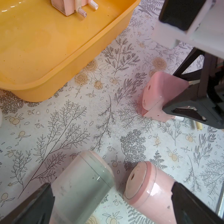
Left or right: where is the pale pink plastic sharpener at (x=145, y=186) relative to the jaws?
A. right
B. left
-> A. right
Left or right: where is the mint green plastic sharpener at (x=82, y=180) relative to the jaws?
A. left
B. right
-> A. left
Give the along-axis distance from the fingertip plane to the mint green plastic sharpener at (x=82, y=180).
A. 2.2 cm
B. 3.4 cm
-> A. 2.2 cm
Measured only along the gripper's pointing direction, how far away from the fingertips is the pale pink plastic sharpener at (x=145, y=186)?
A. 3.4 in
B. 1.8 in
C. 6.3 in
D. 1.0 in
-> D. 1.0 in
